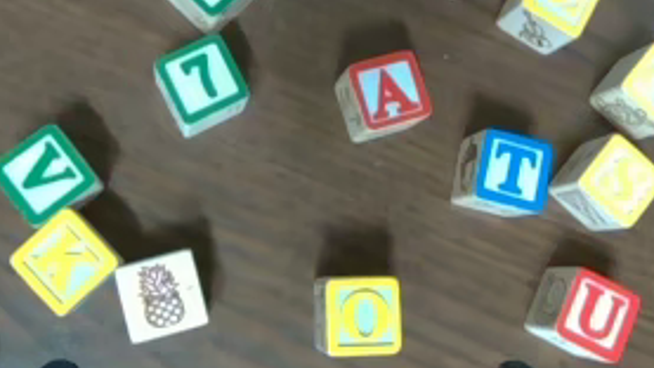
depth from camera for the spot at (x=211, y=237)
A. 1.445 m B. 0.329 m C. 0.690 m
B.
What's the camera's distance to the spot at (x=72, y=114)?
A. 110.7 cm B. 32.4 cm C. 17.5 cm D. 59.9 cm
B.
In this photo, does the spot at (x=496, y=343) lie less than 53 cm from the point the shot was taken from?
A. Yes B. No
A.
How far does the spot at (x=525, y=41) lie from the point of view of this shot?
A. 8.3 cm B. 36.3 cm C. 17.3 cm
B.
